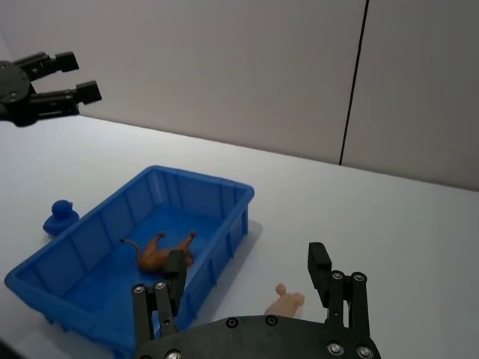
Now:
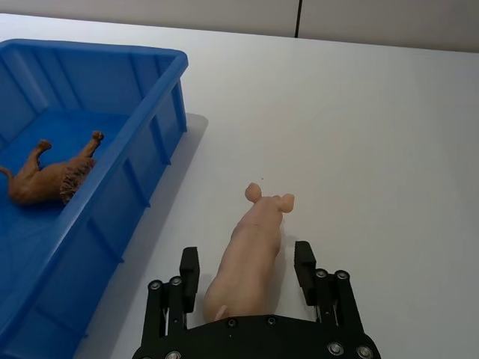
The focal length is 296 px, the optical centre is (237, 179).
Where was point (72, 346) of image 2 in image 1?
out of view
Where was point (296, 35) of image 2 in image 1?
[340, 162]
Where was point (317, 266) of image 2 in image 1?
hidden
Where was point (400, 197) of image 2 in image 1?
[391, 310]
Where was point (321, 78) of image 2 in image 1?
[352, 203]
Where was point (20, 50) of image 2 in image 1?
[156, 171]
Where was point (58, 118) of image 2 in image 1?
[167, 212]
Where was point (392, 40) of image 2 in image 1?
[420, 174]
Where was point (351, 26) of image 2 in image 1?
[385, 161]
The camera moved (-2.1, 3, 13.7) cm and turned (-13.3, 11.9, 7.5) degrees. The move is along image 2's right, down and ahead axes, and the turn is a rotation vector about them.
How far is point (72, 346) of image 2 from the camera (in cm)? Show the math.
In image 1: out of view, so can't triangulate
Estimated depth ≈ 16.0 cm
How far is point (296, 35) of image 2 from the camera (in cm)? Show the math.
In image 1: (340, 162)
Lens distortion: small
With the camera's turn undone = (340, 162) rotated by (13.3, -11.9, -7.5) degrees = (270, 84)
Disparity in y = 84 − 35 = 49 px
Pixels from centre = 84 − 179 = -95 px
Depth = (focal length × move down − pixels from centre × move ahead) / disparity = (296 × 3 − (-95) × 13.7) / 49 = (888 − (-1301.5)) / 49 = 2189.5 / 49 = 44.7 cm
